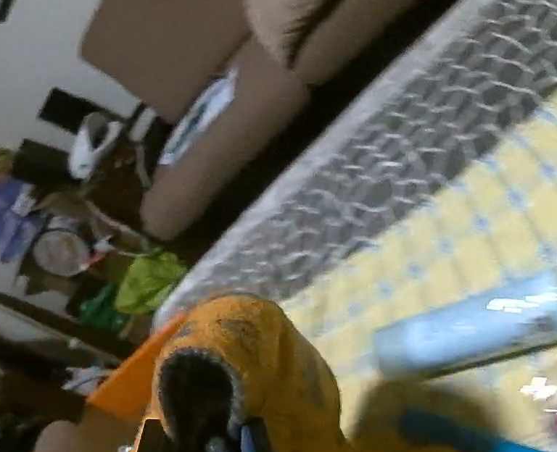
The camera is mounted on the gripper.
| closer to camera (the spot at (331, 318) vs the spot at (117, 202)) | The spot at (331, 318). |
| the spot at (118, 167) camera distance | 1.29 meters. |
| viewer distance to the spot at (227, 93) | 1.07 meters. |
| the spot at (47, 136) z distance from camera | 1.73 meters. |
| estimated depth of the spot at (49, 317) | 1.29 meters. |
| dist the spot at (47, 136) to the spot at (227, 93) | 1.08 meters. |
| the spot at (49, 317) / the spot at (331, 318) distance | 1.25 meters. |
